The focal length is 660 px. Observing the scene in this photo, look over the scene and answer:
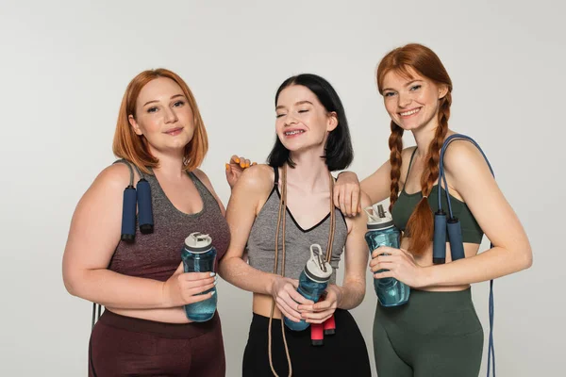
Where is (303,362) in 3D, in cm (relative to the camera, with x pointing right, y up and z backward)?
(8, -68, -254)

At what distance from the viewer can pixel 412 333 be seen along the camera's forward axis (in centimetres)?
257

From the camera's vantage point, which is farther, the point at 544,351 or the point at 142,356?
the point at 544,351

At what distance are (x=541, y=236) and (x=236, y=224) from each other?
3064 millimetres

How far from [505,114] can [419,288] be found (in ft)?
8.93

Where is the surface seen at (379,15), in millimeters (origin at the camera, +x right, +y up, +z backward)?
(709, 1270, -4805)

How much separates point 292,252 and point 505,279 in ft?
9.13

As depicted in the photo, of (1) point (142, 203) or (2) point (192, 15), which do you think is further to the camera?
(2) point (192, 15)

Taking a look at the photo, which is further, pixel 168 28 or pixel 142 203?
pixel 168 28

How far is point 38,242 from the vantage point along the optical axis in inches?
178

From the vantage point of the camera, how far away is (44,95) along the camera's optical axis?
14.8 feet

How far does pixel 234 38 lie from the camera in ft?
15.5

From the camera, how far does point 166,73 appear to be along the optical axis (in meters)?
2.62

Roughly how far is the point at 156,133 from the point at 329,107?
732 millimetres

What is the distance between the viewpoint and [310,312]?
2.37 meters

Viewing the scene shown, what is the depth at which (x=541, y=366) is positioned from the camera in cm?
475

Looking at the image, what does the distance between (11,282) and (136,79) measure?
8.25ft

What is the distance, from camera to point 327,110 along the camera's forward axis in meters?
2.76

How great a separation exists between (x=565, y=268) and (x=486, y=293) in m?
0.62

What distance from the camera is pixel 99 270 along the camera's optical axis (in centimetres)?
235

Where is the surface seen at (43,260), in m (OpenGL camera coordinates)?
(-1.65, -0.50, -4.52)
